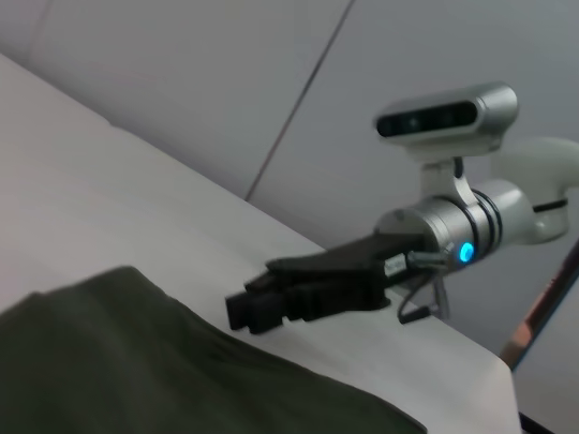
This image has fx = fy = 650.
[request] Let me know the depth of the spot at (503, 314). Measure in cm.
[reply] approx. 83.9 centimeters
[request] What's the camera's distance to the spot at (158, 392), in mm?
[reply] approx. 369 millimeters
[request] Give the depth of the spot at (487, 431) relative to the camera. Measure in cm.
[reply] approx. 56.1 centimeters
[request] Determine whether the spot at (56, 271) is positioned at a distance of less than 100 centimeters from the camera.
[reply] yes
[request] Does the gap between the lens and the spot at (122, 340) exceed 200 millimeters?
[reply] yes
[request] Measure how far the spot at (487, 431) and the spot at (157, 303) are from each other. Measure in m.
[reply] approx. 0.311 meters
